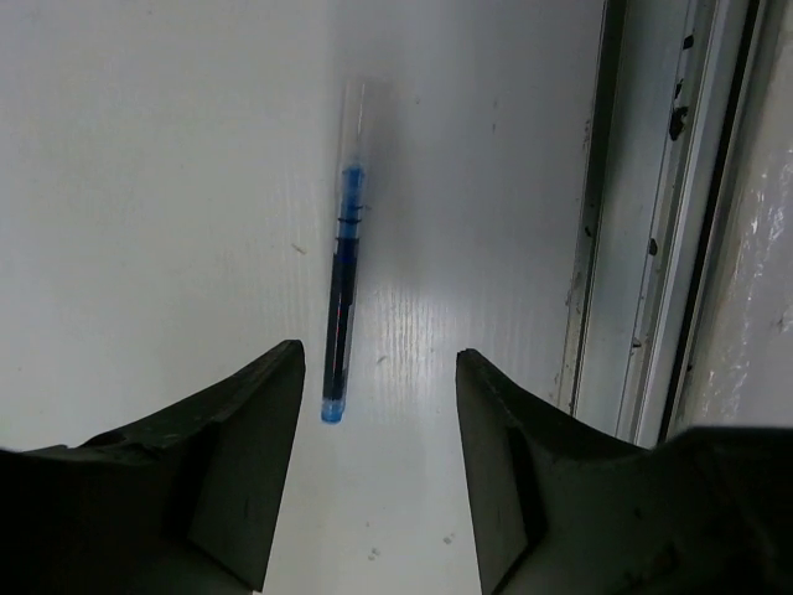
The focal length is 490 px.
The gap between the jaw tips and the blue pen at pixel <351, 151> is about 7.9 centimetres.
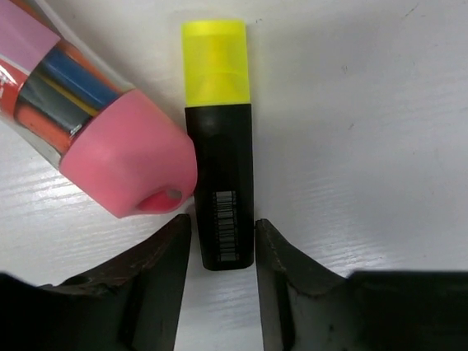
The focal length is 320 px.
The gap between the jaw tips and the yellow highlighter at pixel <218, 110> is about 5.1 centimetres.
